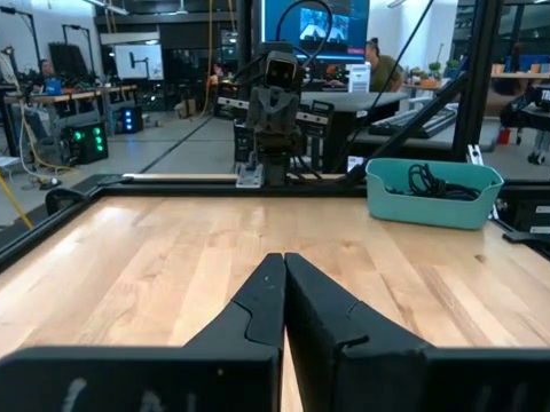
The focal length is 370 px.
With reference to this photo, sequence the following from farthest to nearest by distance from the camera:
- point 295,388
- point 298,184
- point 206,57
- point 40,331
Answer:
point 206,57, point 298,184, point 40,331, point 295,388

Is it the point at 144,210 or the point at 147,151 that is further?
the point at 147,151

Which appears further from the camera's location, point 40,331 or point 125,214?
point 125,214

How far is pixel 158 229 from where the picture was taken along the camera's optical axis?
23.39 inches

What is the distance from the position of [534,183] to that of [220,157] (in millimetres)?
3953

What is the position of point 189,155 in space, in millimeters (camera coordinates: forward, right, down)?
(4670, -1092, -649)

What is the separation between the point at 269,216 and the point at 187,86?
5.56 metres

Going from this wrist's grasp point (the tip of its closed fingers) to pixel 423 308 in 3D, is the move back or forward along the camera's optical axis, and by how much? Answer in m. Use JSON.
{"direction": "forward", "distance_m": 0.298}

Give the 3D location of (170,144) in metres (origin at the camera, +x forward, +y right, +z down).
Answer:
(5.155, -1.485, -0.866)

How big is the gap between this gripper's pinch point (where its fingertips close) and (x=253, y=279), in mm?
25

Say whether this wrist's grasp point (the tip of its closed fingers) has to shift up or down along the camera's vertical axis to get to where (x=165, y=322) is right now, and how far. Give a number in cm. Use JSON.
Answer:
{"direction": "down", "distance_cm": 9.9}

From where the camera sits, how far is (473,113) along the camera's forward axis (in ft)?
2.31

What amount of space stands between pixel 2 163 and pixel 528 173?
18.170ft

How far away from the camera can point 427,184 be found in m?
0.66

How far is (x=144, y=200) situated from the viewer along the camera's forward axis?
28.39 inches

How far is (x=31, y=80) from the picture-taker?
12.901 ft

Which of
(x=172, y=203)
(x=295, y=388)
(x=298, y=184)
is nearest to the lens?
(x=295, y=388)

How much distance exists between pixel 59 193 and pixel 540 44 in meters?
5.85

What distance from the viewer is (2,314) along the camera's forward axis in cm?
36.9

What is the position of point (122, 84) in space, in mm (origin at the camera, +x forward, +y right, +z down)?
(5445, -2312, -1844)

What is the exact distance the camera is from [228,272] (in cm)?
46.8

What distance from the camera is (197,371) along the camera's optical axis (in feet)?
0.12

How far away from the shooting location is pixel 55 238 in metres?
0.55

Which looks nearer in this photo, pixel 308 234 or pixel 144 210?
pixel 308 234

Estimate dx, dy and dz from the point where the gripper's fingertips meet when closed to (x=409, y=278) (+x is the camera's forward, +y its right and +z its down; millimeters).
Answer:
(357, 162, 69)

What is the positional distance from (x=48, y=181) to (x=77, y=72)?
2130mm

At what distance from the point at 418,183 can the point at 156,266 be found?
1.521ft
